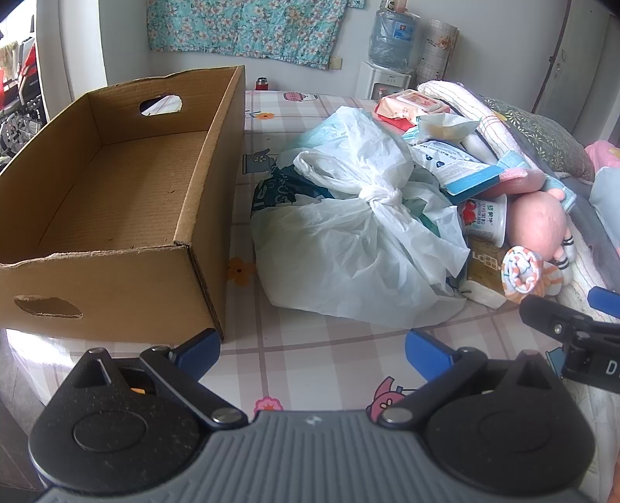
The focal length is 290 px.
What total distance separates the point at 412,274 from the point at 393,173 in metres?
0.082

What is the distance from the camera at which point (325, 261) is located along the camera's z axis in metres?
0.205

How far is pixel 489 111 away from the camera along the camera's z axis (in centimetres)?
45.9

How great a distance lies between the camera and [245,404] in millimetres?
191

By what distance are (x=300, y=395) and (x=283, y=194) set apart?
16.9 centimetres

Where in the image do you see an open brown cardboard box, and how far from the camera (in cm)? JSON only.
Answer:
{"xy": [116, 201], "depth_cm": 30.9}

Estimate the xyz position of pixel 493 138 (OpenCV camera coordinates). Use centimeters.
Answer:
(34.3, -23.7, 43.1)

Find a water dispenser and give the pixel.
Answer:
(391,50)

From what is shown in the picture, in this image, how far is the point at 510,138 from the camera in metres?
0.410

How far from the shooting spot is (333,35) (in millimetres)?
1418

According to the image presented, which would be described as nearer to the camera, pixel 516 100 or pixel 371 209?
pixel 371 209

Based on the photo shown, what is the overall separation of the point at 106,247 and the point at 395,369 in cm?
31.8

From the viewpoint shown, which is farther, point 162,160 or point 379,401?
point 162,160

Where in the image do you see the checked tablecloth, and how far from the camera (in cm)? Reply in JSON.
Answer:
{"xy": [333, 360], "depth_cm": 22.1}

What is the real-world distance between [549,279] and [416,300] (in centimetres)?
17.9

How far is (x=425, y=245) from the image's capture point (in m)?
0.207

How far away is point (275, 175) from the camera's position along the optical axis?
0.259 m

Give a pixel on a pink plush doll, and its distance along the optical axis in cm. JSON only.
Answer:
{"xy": [539, 221], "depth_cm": 26.2}

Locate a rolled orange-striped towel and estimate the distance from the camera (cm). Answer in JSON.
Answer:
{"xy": [523, 275], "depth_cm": 21.6}

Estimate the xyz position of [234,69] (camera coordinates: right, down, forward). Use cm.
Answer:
(-12.1, -30.0, 36.4)

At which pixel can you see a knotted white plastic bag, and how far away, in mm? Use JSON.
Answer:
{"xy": [349, 248], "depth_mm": 204}

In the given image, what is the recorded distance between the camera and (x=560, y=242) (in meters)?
0.264

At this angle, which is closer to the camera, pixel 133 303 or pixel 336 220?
pixel 133 303
